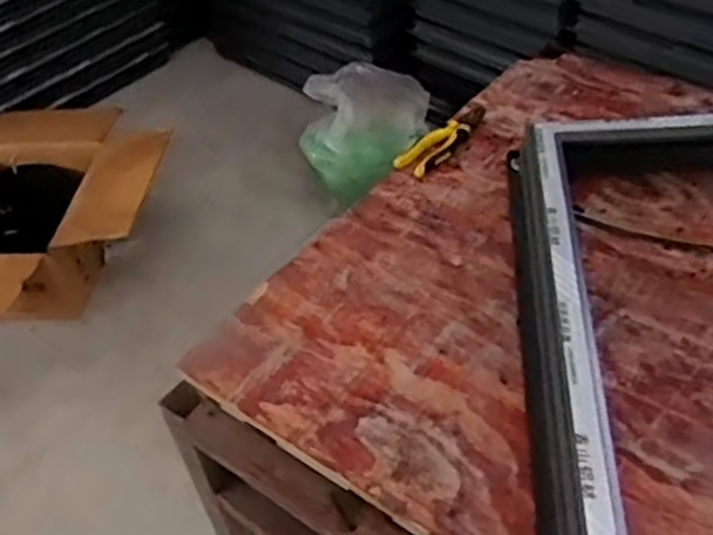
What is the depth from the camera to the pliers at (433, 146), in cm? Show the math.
Edge pixels: (399, 171), (484, 107)
True size across the view ~ 17.4 cm
Size in the image = sqrt((484 - 399)**2 + (171 - 107)**2) = 106 px
Focal length ~ 780 px
Depth = focal length * true size / size in the image = 780 * 17.4 / 106 = 128.0 cm
